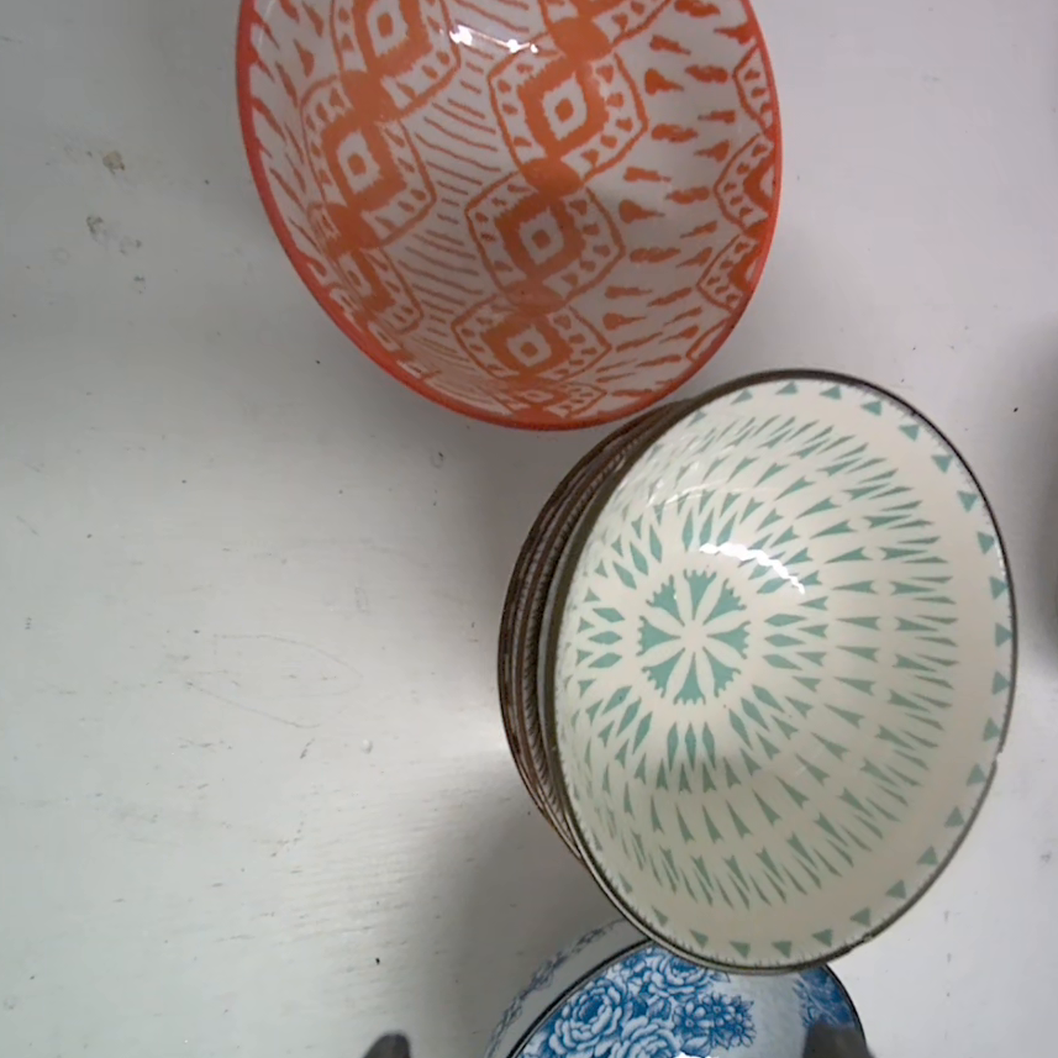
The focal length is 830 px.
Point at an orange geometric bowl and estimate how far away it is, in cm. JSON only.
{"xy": [501, 62], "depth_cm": 21.1}
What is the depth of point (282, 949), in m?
0.23
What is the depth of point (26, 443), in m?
0.20
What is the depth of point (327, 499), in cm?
22.0
